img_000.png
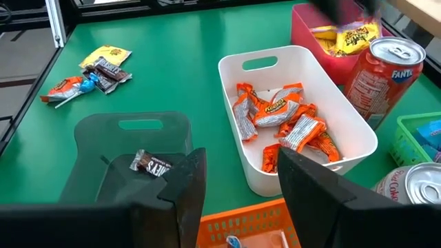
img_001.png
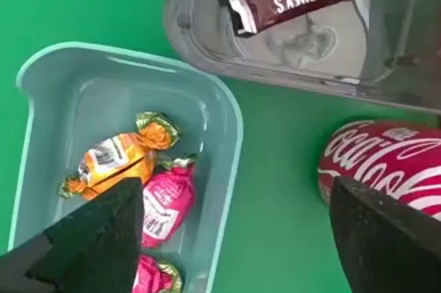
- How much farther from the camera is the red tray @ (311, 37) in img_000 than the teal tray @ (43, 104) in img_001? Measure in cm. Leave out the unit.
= 16.0
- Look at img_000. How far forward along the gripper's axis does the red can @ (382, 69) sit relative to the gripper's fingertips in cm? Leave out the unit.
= 15.5
